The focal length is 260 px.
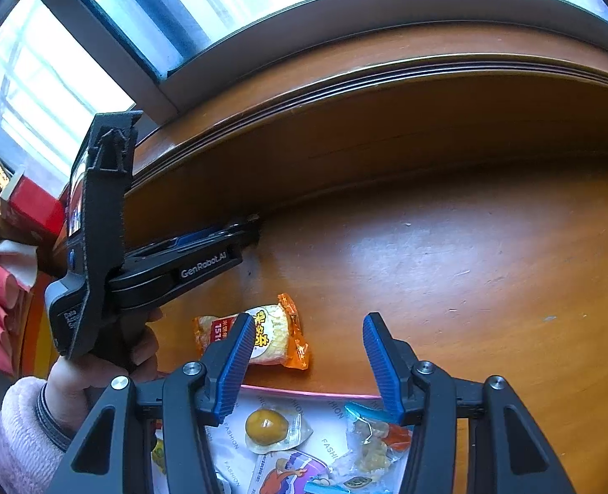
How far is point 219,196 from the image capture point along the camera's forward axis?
0.245 metres

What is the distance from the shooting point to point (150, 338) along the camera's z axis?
0.459 ft

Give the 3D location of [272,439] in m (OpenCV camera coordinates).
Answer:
(-0.022, 0.123, 0.132)

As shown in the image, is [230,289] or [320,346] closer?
[320,346]

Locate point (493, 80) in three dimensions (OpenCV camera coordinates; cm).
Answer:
(12.8, -11.5, 11.2)

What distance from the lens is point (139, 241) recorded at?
32.9 centimetres

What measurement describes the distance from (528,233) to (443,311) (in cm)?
8.9

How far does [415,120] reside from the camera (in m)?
0.158

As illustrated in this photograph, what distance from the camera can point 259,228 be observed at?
9.48 inches

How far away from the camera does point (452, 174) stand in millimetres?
183

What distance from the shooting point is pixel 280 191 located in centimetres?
23.5

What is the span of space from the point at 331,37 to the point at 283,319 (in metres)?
0.263

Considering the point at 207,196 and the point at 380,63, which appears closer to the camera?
the point at 380,63

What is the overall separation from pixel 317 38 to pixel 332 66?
0.273 ft

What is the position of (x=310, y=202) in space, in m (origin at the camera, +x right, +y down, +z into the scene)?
(0.005, -0.040, 0.231)

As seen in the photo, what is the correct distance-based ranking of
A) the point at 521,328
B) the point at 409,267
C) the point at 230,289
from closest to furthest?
the point at 521,328 → the point at 409,267 → the point at 230,289

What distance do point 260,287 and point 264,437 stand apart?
119 millimetres

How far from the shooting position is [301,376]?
0.161 metres

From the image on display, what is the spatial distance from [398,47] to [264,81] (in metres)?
0.119

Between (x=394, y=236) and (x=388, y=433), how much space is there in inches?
5.25

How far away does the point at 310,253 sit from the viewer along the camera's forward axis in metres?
0.206

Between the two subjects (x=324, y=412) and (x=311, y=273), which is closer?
(x=324, y=412)

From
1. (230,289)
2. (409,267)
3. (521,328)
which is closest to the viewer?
(521,328)
